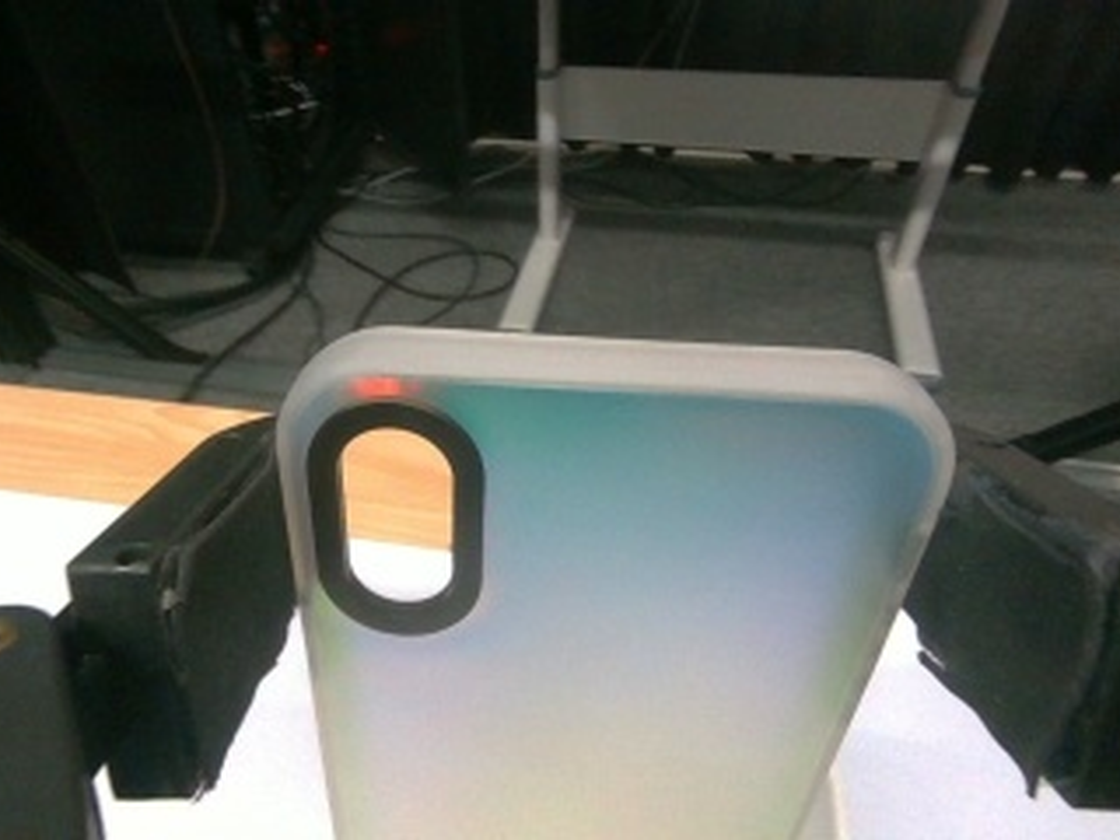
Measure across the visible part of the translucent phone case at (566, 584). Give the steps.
Actual size ≈ 6.5 cm
Edge pixels: (299, 584), (908, 584)
Apparent size = 908 - 299 = 609 px
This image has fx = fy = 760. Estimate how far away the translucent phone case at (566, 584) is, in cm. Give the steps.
Distance = focal length × actual size / apparent size = 760 × 6.5 / 609 = 8.1 cm
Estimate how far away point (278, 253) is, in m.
1.673
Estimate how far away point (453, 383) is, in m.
0.070
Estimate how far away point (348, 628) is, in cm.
8.4
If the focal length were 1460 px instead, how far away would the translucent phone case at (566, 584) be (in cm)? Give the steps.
Distance = focal length × actual size / apparent size = 1460 × 6.5 / 609 = 15.6 cm
